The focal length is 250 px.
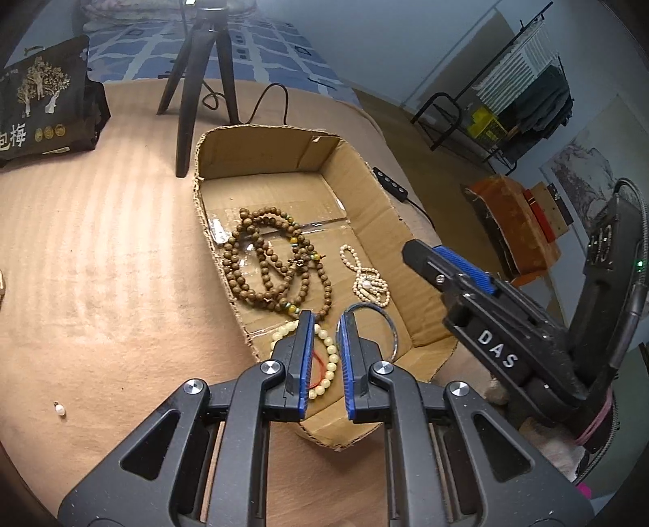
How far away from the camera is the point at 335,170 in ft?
0.944

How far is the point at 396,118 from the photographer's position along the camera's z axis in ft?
5.079

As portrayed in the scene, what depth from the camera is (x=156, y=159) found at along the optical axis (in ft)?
0.703

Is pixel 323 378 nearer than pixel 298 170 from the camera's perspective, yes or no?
Yes

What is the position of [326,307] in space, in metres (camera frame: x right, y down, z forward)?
(0.001, 0.045, 0.213)

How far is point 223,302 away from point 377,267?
0.535 feet

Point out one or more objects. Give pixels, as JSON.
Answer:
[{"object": "loose pearl", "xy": [60, 410]}, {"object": "brown wooden bead string", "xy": [268, 268]}, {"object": "small white bead string", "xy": [367, 280]}, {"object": "metal bangle", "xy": [392, 327]}, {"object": "black snack bag", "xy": [41, 106]}, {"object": "cream bead bracelet", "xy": [332, 357]}]

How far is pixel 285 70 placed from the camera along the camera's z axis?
47.8cm

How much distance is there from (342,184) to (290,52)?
0.641 m

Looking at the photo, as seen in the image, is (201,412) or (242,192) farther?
(242,192)

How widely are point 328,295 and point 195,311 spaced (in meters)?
0.115

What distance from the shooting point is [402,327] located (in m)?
0.247

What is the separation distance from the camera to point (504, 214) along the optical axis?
1209 mm

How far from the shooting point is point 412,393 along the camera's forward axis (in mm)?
66

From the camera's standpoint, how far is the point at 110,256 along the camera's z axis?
0.152m

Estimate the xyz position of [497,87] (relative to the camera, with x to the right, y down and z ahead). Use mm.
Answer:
(1233, -1202, 1147)

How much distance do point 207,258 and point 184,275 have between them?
2.5 centimetres

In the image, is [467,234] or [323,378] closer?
[323,378]
